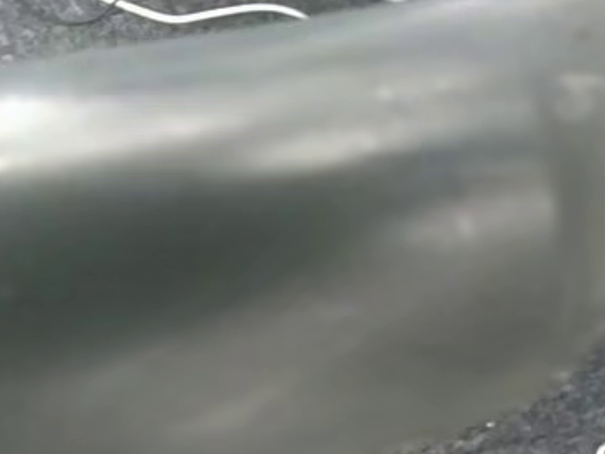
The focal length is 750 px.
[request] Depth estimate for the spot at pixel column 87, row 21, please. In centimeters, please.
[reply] About 73.5cm from the camera.
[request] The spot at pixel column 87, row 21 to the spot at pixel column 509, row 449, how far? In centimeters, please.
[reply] Just about 54.8cm.
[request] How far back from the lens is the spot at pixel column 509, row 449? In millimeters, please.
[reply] Its depth is about 627mm.
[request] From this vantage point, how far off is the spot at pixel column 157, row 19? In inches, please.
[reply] It's about 29.0in away.
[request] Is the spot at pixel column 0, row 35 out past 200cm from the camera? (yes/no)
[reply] No.
